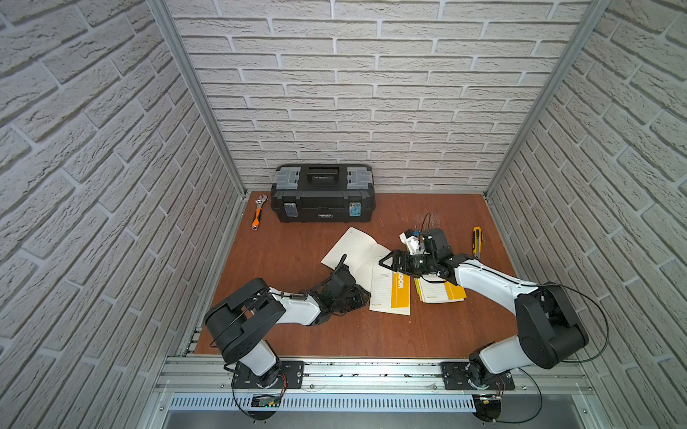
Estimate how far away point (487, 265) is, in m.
0.60
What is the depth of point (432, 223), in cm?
111.4
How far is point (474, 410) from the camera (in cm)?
71.3
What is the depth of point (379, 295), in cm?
88.9
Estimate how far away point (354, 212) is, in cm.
102.3
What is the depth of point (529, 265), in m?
0.99
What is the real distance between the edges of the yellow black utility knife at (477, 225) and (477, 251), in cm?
11.7
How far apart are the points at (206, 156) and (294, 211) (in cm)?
38.4
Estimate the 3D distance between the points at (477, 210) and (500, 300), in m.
0.72
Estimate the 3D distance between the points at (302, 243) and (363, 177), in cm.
36.1
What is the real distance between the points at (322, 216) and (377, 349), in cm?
52.8
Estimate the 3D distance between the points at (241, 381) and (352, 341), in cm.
33.6
